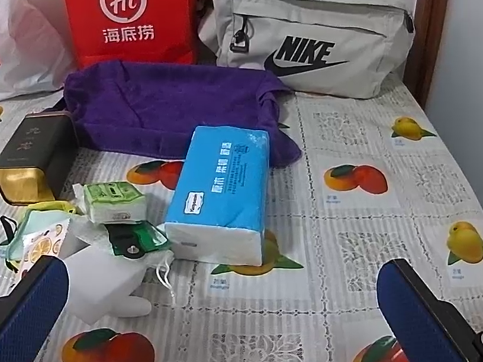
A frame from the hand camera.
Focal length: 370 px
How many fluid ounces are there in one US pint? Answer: There are 16 US fluid ounces in one US pint.
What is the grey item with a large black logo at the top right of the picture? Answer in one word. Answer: Bag
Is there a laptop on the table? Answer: No, there is no laptop on the table.
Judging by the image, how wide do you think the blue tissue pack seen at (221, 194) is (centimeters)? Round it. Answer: I'd estimate 9 cm.
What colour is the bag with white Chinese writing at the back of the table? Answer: The bag is red.
